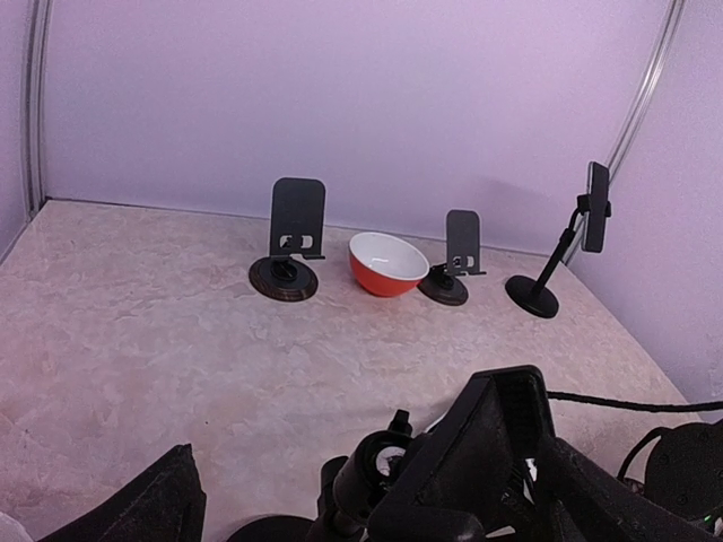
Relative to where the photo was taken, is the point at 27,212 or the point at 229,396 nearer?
the point at 229,396

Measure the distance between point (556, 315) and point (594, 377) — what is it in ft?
0.519

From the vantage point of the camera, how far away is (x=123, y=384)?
31.6cm

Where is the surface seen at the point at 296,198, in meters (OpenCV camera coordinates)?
(-0.079, -0.088, 0.468)

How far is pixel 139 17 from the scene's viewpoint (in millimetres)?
428

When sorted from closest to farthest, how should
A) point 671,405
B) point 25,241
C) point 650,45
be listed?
point 25,241
point 671,405
point 650,45

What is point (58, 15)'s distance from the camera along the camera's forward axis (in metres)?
0.374

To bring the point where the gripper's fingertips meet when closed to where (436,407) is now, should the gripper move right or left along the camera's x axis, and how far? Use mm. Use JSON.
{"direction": "right", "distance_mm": 80}

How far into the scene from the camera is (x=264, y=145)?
606 millimetres

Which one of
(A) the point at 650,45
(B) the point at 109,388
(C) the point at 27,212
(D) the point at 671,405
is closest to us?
(B) the point at 109,388

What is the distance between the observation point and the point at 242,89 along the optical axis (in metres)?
0.543

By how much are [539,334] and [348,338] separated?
336 mm

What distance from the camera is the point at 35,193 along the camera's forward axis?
0.488 metres

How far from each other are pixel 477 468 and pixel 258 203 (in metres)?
0.627

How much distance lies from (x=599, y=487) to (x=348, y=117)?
24.91 inches

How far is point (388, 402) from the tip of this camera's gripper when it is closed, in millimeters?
325

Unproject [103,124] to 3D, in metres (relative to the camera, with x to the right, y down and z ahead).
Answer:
(-0.402, -0.227, 0.499)

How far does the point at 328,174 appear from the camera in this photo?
66.7 cm

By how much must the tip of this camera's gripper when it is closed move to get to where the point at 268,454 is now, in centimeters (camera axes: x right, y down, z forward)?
(-8.3, 10.7, 21.9)

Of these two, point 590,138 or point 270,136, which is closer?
point 270,136

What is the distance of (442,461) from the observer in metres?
0.080

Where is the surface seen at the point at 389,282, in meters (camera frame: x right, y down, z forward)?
(0.034, 0.015, 0.522)

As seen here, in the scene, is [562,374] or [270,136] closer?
[562,374]

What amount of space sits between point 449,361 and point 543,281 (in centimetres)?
30.7

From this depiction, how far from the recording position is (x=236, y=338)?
0.417m

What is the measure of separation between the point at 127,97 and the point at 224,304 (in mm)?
359

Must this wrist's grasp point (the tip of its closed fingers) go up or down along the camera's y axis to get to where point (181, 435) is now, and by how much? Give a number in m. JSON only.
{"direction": "down", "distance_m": 0.090}
